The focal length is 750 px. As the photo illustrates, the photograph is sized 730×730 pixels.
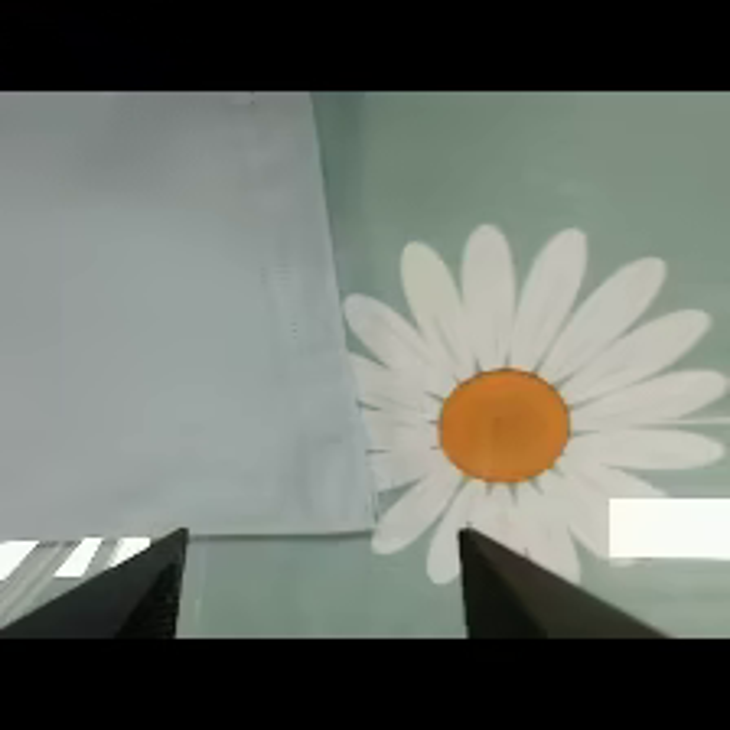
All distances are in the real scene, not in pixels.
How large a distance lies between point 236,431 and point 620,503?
123 mm

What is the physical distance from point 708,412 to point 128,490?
18.9cm

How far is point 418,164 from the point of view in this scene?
19.9 cm

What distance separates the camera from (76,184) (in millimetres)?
222

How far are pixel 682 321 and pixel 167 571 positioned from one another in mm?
150

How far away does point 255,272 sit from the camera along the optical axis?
0.728 feet

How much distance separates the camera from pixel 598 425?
0.221 metres

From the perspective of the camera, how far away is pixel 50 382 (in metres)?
0.254

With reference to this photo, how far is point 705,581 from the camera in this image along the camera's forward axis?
236 mm

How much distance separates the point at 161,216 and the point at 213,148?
26 millimetres

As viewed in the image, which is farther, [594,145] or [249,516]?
[249,516]

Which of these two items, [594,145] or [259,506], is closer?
[594,145]

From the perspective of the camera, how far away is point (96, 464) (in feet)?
0.870

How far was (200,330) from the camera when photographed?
0.234m

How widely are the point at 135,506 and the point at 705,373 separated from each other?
0.622 feet

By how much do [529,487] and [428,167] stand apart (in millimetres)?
103

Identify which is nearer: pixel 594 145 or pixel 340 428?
pixel 594 145

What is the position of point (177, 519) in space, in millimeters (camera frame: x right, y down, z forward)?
(-50, 41, 269)

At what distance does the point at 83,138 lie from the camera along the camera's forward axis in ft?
0.706

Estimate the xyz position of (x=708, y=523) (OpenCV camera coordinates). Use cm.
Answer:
(11.9, 3.5, 22.7)

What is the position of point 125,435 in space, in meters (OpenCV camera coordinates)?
(-0.066, 0.010, 0.257)
